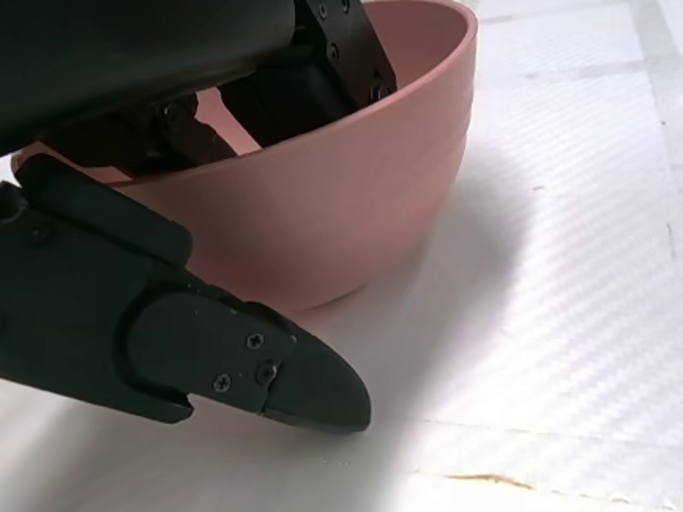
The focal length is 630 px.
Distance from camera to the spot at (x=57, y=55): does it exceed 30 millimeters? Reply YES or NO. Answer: YES.
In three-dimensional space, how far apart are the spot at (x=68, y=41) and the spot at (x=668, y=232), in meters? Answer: Approximately 0.149 meters.
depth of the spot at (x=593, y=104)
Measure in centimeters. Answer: Approximately 22.9 centimeters.
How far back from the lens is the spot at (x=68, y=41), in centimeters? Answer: Approximately 6.0 centimeters.
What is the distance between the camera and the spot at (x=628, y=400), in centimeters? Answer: Approximately 12.2 centimeters.
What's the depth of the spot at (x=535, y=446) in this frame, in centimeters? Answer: Approximately 11.8 centimeters.
